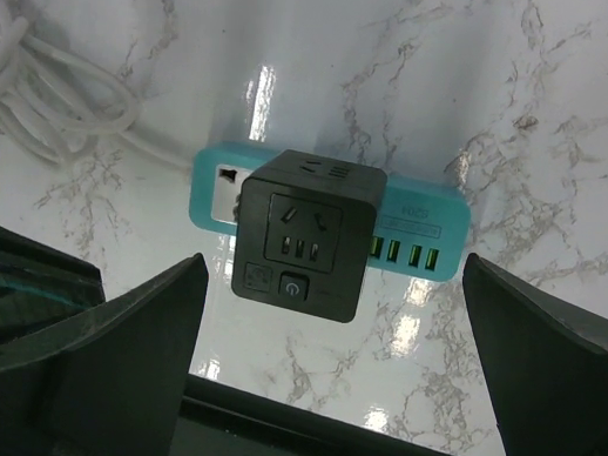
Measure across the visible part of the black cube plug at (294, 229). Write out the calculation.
Real span ≈ 5.8 cm
Edges: (238, 216), (368, 247)
Span in pixels = √((368 - 238)² + (247 - 216)²) = 134 px
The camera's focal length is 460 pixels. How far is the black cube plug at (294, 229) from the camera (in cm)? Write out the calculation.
Distance = focal length × real span / span in pixels = 460 × 5.8 / 134 = 19.9 cm
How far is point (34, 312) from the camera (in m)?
0.178
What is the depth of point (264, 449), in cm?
33.6
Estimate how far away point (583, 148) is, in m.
0.259
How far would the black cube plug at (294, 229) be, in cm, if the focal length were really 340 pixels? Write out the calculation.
Distance = focal length × real span / span in pixels = 340 × 5.8 / 134 = 14.7 cm
